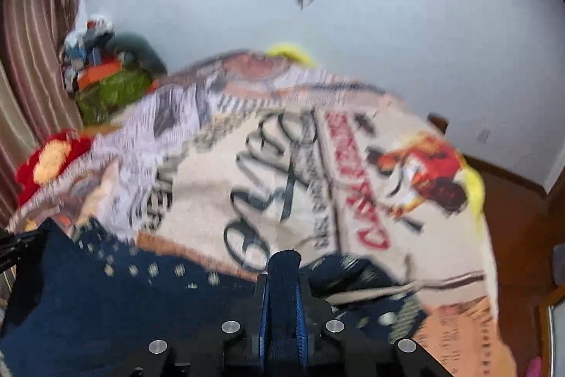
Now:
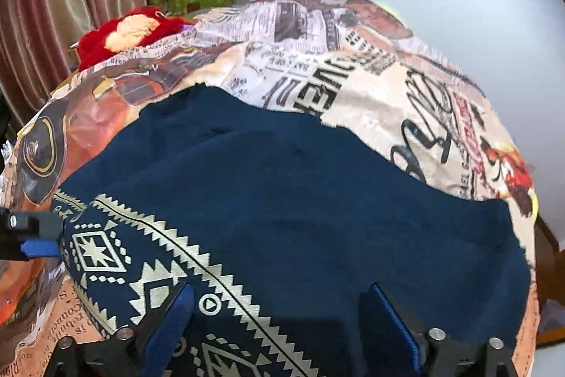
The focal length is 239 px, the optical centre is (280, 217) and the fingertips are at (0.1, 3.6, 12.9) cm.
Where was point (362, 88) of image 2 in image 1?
[189, 176]
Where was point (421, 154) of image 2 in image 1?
[258, 220]
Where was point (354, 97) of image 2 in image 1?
[184, 188]
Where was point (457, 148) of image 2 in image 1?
[306, 190]
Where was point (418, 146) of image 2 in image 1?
[251, 214]
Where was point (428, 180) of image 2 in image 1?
[272, 247]
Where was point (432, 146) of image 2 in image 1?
[269, 205]
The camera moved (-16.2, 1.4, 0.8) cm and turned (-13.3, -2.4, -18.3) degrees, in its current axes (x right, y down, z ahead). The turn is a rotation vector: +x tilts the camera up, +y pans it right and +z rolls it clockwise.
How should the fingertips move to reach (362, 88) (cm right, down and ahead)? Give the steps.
Match in image 1: (189, 176)
Lens distortion: too large to triangulate
Depth by eye ≈ 23.9 cm
Right of the camera ≈ 9.6 cm
Down from the camera ≈ -15.2 cm
From the fingertips = (right, down, depth) − fingertips = (9.6, -15.2, 23.9) − (0.1, 3.6, 12.9) = (9.5, -18.8, 11.0) cm
Is that point where the fingertips would close? no
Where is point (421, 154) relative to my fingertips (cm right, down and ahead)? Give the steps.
Match in image 1: (258, 220)
Lens distortion: too large to triangulate
Depth by eye ≈ 22.5 cm
Right of the camera ≈ 15.7 cm
Down from the camera ≈ -7.0 cm
From the fingertips = (right, down, depth) − fingertips = (15.7, -7.0, 22.5) − (0.1, 3.6, 12.9) = (15.6, -10.6, 9.6) cm
Is that point where the fingertips would close? no
